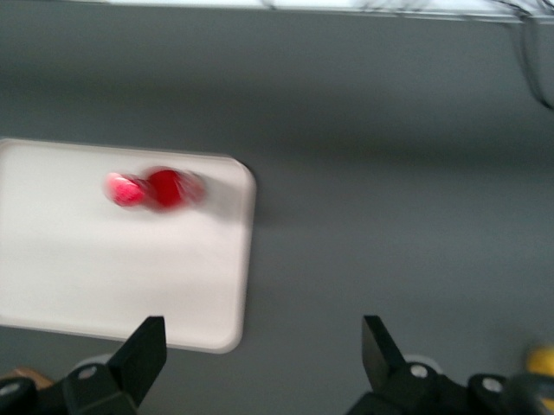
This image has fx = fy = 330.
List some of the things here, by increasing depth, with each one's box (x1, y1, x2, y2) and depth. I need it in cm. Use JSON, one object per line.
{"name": "red wrapped candy", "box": [106, 168, 205, 209], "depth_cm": 39.1}
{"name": "white tray", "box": [0, 140, 255, 353], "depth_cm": 46.8}

